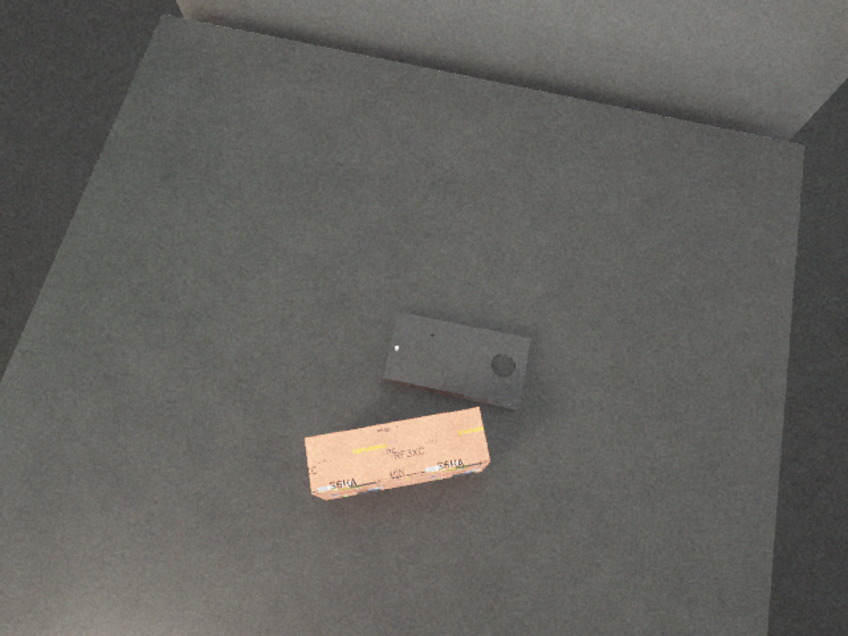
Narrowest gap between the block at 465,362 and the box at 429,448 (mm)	30 mm
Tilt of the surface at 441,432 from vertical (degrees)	90°
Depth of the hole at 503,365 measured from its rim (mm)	9 mm
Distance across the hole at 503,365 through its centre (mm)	32 mm
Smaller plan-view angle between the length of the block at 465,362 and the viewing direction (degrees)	79°
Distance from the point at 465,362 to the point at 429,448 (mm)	166 mm
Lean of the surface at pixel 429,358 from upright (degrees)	90°
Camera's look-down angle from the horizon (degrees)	72°
